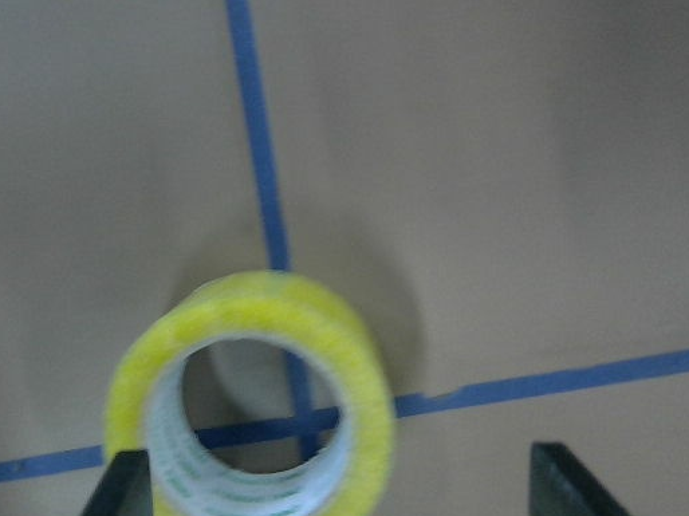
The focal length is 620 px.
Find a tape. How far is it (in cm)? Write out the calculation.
Pixel: (216, 509)
Edges: (106, 413), (392, 413)
Size in pixels = 392 - 106 = 286 px
Physical size: about 10.9 cm
Distance from the camera = focal length * physical size / size in pixels = 620 * 10.9 / 286 = 23.6 cm
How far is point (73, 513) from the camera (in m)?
0.298
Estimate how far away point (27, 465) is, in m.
0.297
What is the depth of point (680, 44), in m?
0.251
